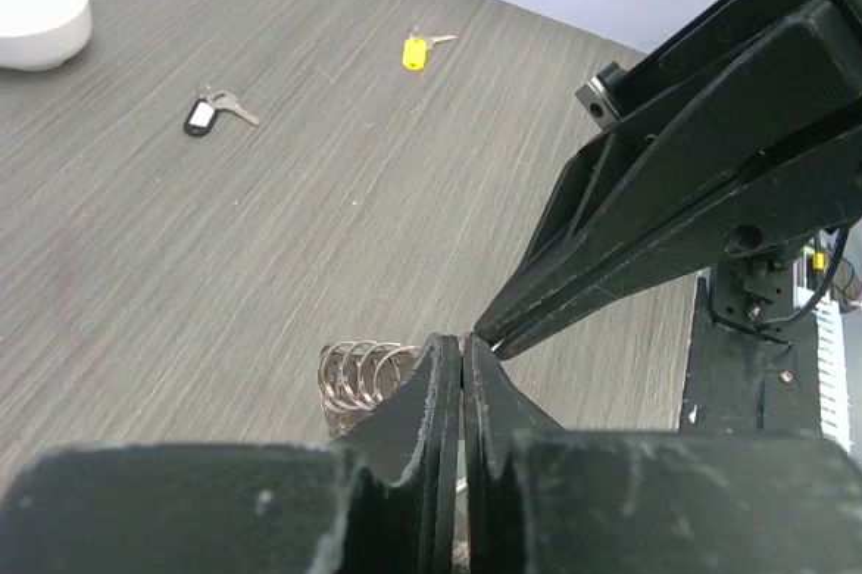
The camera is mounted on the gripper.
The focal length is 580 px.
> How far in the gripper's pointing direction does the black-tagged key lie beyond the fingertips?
I'd say 13.2 in.
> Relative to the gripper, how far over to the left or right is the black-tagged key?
About 8.8 in to the left, I think.
